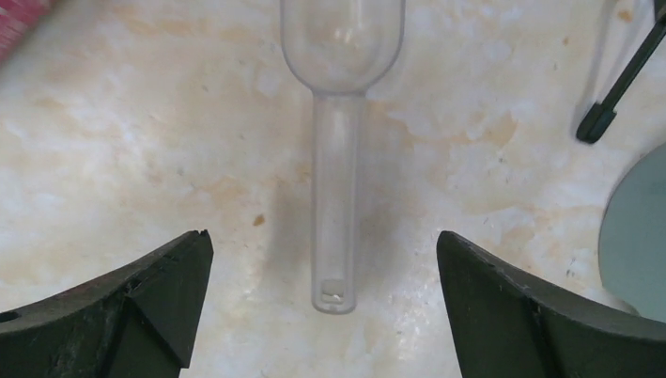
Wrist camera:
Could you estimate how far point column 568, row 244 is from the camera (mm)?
Point column 568, row 244 sits 228 mm from the camera.

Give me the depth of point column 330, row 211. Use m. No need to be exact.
From where the picture was taken, point column 330, row 211 is about 0.23 m away.

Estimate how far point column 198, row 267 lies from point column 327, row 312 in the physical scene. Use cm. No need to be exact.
Point column 327, row 312 and point column 198, row 267 are 11 cm apart.

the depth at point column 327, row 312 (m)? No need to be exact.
Point column 327, row 312 sits 0.23 m from the camera.

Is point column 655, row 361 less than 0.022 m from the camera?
No

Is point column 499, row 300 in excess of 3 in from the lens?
Yes

